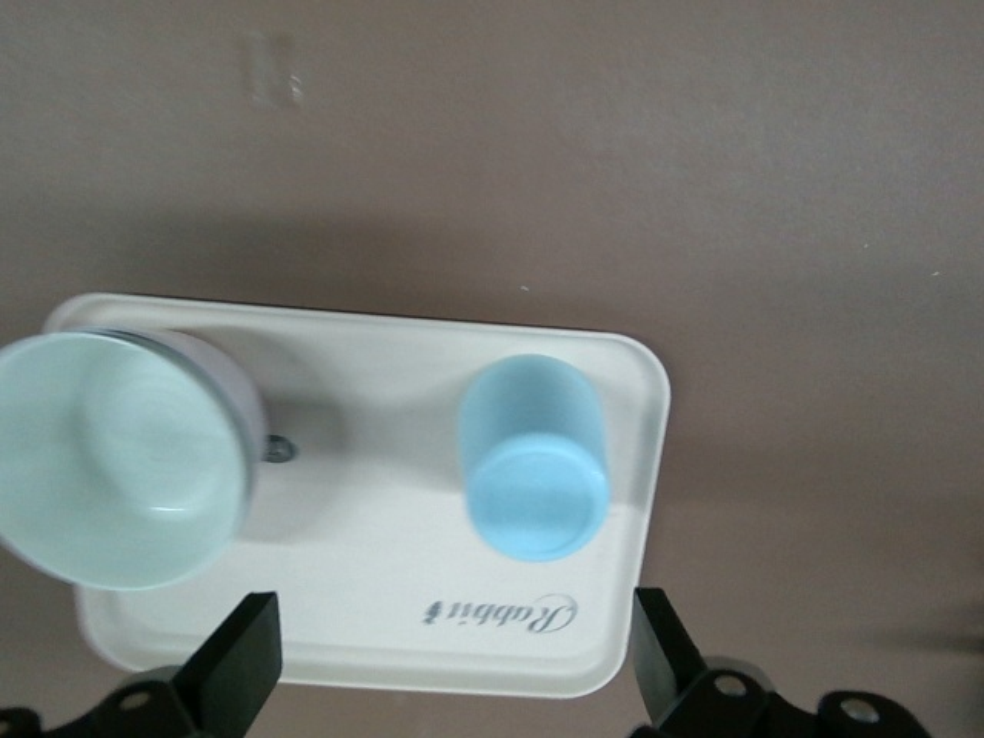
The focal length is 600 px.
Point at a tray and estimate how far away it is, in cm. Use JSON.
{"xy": [397, 600], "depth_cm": 34.3}
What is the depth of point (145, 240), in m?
0.284
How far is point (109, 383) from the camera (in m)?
0.282
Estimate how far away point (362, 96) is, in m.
0.266
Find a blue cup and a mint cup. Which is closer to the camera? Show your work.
Blue cup: pixel (531, 423), depth ≈ 23.9 cm
Mint cup: pixel (134, 429), depth ≈ 29.4 cm
Depths: 23.9 < 29.4
Closer to the camera: blue cup
